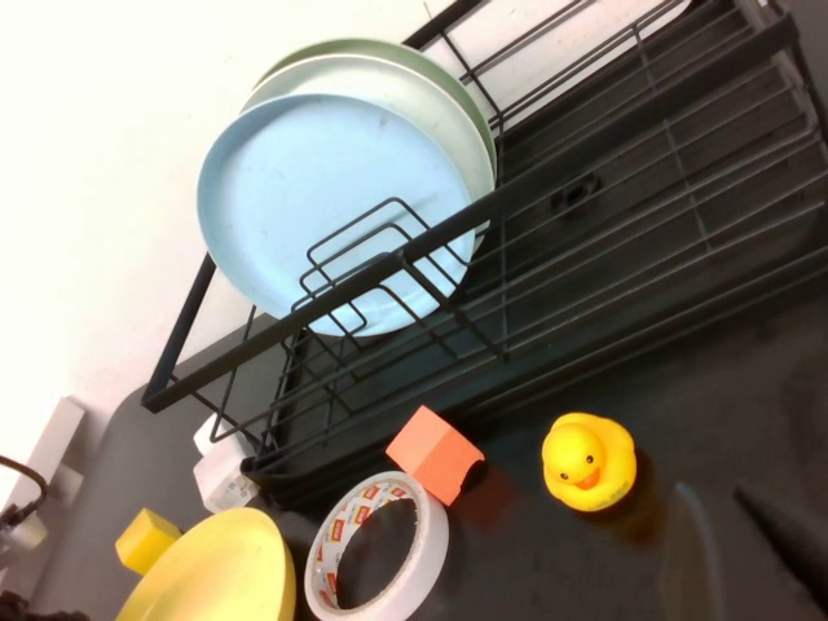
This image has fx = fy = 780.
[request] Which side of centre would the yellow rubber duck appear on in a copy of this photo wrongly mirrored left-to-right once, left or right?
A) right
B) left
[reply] B
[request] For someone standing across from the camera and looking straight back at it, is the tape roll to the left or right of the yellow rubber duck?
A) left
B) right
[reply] B
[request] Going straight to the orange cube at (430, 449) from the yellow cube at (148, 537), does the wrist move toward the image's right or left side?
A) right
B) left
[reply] A
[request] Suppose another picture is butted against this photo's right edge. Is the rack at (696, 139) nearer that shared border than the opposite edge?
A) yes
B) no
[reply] A
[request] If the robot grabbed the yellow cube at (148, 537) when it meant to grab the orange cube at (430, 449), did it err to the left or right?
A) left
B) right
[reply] A
